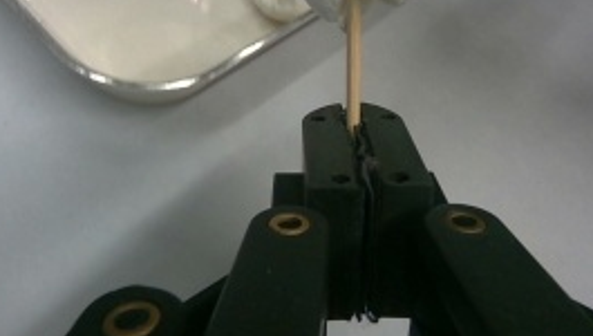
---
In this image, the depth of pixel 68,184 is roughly 13.3cm.
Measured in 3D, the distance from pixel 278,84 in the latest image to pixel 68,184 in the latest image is 7.2cm.
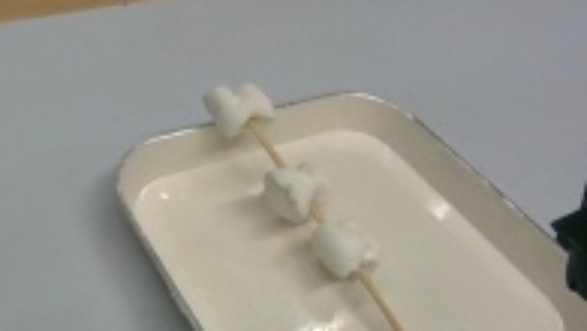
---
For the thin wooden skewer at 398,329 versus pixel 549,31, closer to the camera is the thin wooden skewer at 398,329.
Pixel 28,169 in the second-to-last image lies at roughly 13.2cm from the camera.
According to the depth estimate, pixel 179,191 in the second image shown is 26.9cm from the camera.
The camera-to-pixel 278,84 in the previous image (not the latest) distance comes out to 16.3cm.
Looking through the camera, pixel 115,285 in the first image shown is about 12.5cm away.
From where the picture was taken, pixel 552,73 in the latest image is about 41.7cm away.
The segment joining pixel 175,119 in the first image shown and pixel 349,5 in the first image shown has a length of 7.2cm.
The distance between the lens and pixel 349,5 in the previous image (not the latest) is 9.8cm.
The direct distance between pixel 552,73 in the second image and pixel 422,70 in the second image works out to 8.6cm.
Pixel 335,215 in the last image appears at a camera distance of 28.1cm.
